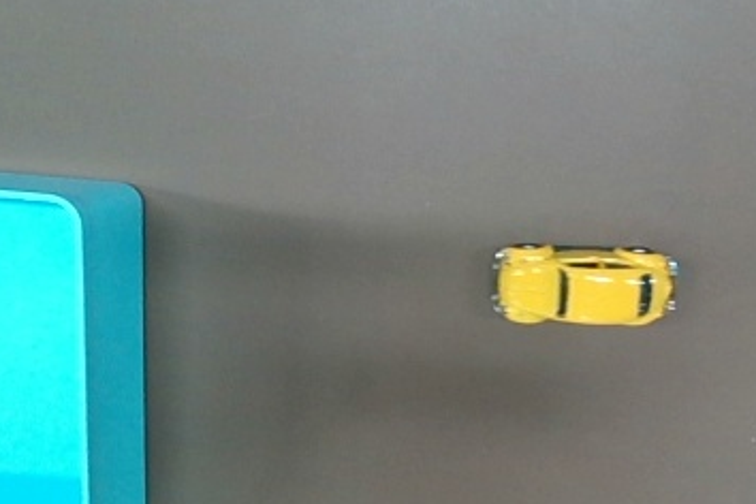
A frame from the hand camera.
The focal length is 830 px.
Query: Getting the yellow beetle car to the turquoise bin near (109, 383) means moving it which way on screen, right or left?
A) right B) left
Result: B) left
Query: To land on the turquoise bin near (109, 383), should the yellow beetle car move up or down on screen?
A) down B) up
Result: A) down
